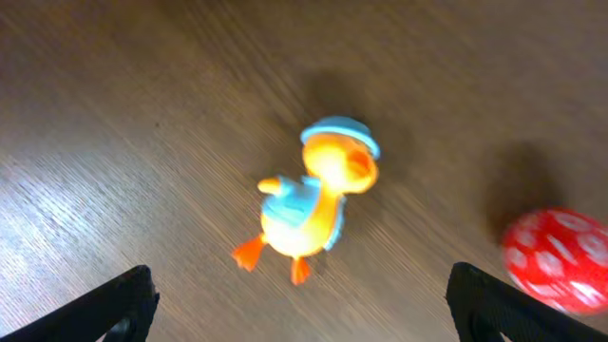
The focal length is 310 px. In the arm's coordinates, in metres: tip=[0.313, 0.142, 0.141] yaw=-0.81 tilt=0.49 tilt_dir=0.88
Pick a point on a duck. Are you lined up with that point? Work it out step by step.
Duck: pixel (302, 205)
Going straight down, the gripper lands at: (314, 228)
Gap right in the image ≈ -0.008 m
Gap up in the image ≈ 0.015 m
Image right, in the arm's axes = (cos(yaw), sin(yaw)) = (cos(-0.81), sin(-0.81)) = (0.689, -0.724)
Image up, in the arm's axes = (-sin(yaw), cos(yaw)) = (0.724, 0.689)
Move = gap right × image right + gap up × image up = -0.008 × (0.689, -0.724) + 0.015 × (0.724, 0.689) = (0.005, 0.016) m
Target = tip + move = (0.313, 0.142) + (0.005, 0.016) = (0.318, 0.158) m
Length of the move = √(0.005² + 0.016²) = 0.017 m
Lined up (within 0.02 m)? 0.017 < 0.02, so yes
